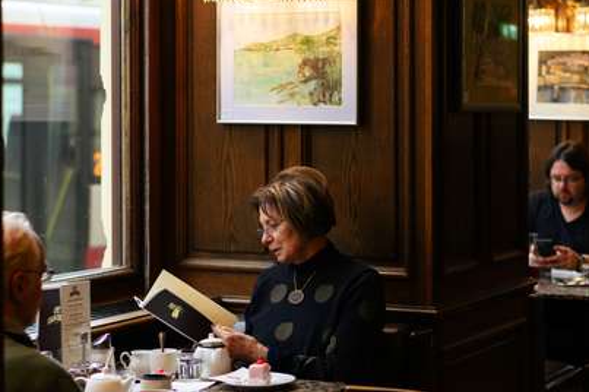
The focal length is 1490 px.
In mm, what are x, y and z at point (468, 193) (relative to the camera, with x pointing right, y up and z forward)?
(713, 9, 6097)

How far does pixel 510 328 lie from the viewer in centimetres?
647

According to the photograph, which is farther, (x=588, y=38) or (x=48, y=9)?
(x=588, y=38)

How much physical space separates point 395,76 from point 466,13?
1.35ft

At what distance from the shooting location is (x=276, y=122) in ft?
19.5

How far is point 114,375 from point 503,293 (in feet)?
7.62

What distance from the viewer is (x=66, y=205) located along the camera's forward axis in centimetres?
568

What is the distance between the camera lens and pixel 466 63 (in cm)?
595

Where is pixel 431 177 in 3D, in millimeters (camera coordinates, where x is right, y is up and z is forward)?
(531, 71, 5756)

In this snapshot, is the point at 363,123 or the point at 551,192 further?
the point at 551,192

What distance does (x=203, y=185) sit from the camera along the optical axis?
6.15 metres

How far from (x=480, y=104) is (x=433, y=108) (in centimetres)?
40

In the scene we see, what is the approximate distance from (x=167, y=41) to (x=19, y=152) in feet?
2.99

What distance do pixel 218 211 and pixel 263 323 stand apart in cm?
90

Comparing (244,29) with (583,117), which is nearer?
(244,29)

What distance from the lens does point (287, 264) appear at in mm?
5364

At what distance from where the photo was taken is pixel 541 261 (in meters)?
7.38

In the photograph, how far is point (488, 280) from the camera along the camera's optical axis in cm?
626

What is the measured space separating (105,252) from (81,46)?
32.1 inches

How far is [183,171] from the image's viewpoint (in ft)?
20.2

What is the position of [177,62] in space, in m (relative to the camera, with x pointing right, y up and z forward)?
(-0.48, 0.55, 6.14)
